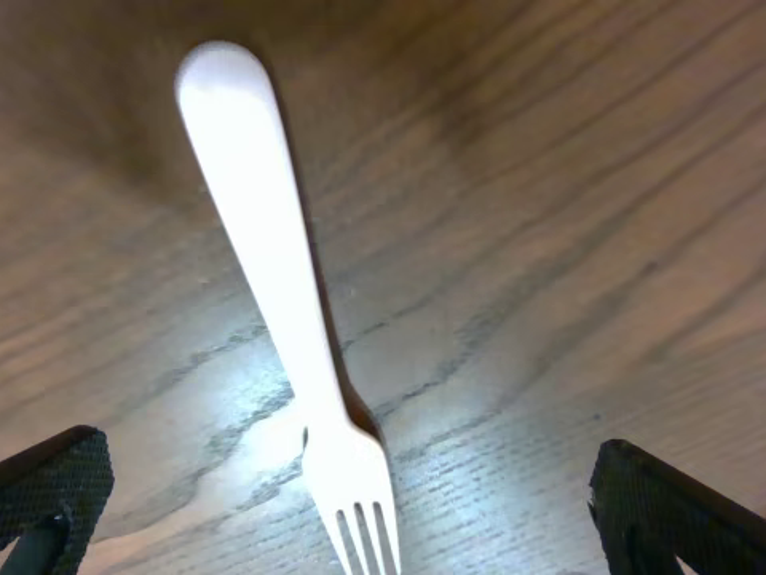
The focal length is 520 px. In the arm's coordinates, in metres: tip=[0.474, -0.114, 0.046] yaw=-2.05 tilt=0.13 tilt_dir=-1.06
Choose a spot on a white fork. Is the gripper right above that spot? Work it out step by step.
White fork: pixel (225, 90)
Going straight down, the gripper lands at: (333, 346)
Gap right in the picture ≈ -0.024 m
Gap up in the picture ≈ 0.068 m
Picture right, in the arm's axes = (cos(yaw), sin(yaw)) = (cos(-2.05), sin(-2.05)) = (-0.461, -0.887)
Picture up, in the arm's axes = (-sin(yaw), cos(yaw)) = (0.887, -0.461)
Move = gap right × picture right + gap up × picture up = -0.024 × (-0.461, -0.887) + 0.068 × (0.887, -0.461) = (0.071, -0.010) m
Goal = tip + move = (0.474, -0.114) + (0.071, -0.010) = (0.545, -0.124) m
Length of the move = √(0.071² + (-0.010)²) = 0.072 m
Lined up (within 0.02 m)? 0.072 ≥ 0.02, so no
